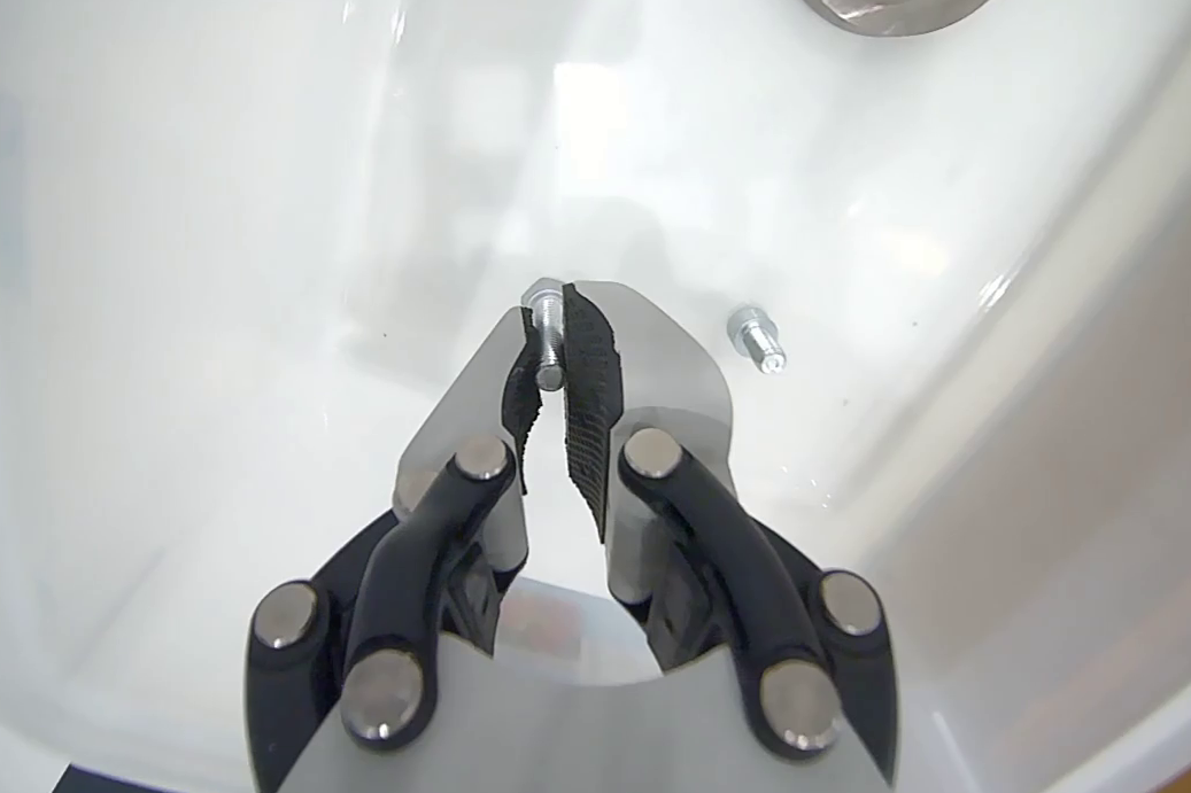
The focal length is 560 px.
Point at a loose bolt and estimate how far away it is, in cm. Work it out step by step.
Location: (753, 337)
Endpoints: (738, 310), (778, 373)
Size in the image = sqrt((778 - 738)^2 + (373 - 310)^2) = 75 px
Real size ≈ 2.0 cm
Depth = focal length * real size / size in the image = 560 * 2.0 / 75 = 14.9 cm
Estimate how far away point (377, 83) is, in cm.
12.4
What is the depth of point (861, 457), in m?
0.179
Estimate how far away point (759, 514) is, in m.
0.191
